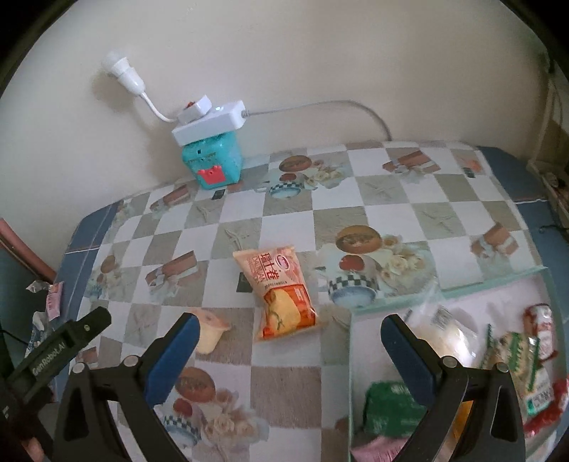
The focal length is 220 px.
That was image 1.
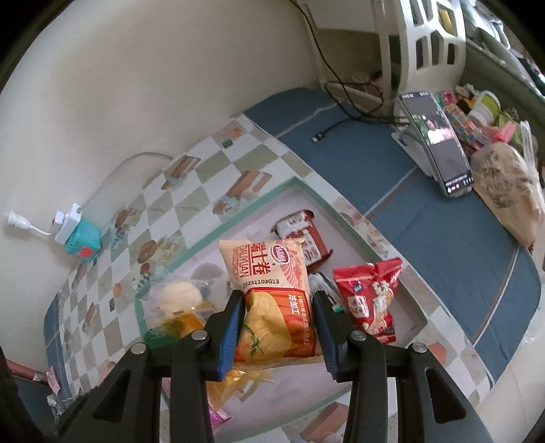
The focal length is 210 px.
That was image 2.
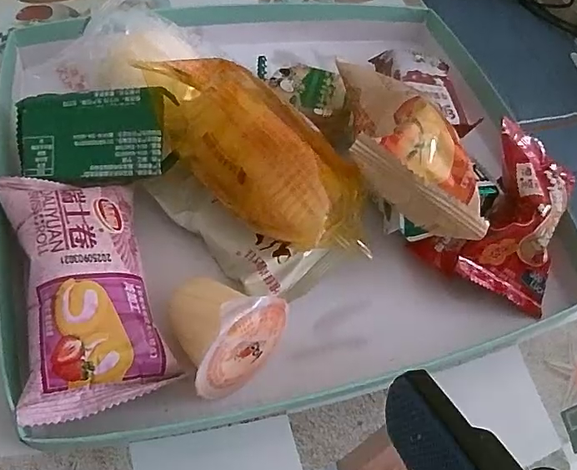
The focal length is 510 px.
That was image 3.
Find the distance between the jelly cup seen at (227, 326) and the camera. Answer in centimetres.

17.1cm

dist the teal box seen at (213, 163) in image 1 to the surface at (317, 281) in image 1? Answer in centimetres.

22.7cm

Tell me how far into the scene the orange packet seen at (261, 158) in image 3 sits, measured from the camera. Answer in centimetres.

19.0cm

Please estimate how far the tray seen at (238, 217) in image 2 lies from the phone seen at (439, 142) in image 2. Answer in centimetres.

29.7cm

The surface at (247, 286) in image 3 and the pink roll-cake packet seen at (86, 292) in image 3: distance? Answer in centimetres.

6.9cm

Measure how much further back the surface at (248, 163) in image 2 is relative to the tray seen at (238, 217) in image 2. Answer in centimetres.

7.3cm

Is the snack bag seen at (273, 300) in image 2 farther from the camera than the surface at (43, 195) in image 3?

no

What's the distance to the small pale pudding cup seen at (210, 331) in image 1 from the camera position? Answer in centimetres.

18.3cm

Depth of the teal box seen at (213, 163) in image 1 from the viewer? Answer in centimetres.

29.4cm

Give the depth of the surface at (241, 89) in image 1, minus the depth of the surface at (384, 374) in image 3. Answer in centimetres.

5.5cm

